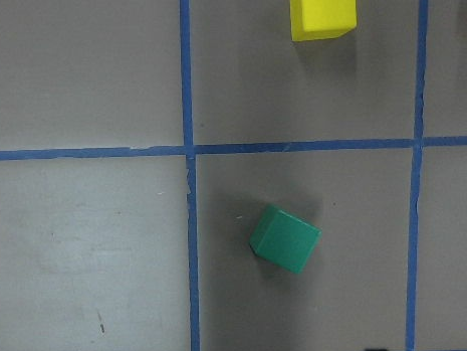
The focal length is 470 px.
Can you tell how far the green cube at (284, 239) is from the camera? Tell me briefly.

Roughly 45.2 centimetres.

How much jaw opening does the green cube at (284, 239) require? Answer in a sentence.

I'd say 6.1 centimetres.

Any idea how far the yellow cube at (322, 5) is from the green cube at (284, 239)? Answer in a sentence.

My estimate is 22.0 centimetres.

